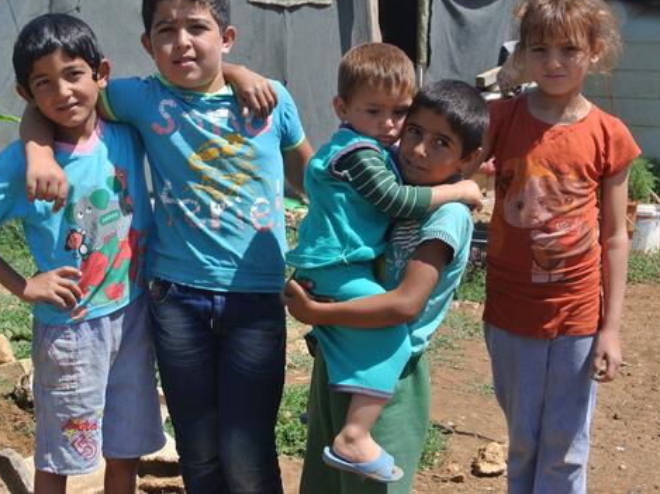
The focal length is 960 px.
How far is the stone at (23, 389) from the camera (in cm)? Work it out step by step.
Endpoints: (24, 374), (26, 410)
Physical span ≈ 14.2 cm
Apparent span = √((26 − 24)² + (410 − 374)²) = 36 px
Distance from the camera = focal length × physical span ÷ apparent span = 960 × 14.2 ÷ 36 = 378.7 cm
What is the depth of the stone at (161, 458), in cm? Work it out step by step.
Endpoints: (167, 434), (167, 477)
Physical span ≈ 14.5 cm
Apparent span = 477 − 434 = 43 px
Distance from the camera = focal length × physical span ÷ apparent span = 960 × 14.5 ÷ 43 = 323.7 cm
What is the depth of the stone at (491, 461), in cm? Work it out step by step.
Endpoints: (471, 464), (507, 464)
Physical span ≈ 13.6 cm
Apparent span = 507 − 471 = 36 px
Distance from the camera = focal length × physical span ÷ apparent span = 960 × 13.6 ÷ 36 = 362.7 cm
